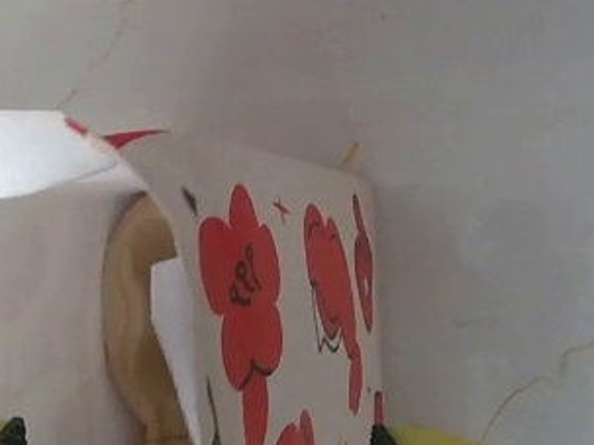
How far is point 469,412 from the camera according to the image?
0.343 meters

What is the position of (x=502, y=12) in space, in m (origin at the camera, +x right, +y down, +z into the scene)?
(0.087, -0.090, 0.340)

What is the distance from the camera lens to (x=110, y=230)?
1.115ft

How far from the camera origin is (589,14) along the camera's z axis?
33.2cm

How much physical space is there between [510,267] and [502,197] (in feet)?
0.098

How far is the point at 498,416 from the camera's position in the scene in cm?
34.0

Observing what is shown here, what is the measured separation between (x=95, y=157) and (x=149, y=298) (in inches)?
9.01

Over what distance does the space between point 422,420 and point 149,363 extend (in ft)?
0.395

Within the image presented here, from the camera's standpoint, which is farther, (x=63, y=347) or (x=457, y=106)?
(x=457, y=106)

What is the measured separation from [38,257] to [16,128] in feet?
0.621

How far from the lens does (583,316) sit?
1.090 ft

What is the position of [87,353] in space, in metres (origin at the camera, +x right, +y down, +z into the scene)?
(-0.089, 0.056, 0.323)

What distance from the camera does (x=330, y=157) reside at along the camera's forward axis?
1.174 feet

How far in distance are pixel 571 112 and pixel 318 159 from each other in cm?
10.7

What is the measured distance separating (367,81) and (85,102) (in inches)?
5.78

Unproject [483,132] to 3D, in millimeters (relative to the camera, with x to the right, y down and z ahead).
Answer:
(79, -39, 342)

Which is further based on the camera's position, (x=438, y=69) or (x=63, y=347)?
(x=438, y=69)

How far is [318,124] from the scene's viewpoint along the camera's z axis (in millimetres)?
360

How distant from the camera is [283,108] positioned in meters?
0.364

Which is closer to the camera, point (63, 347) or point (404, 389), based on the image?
point (63, 347)

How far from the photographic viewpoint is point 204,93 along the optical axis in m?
0.374
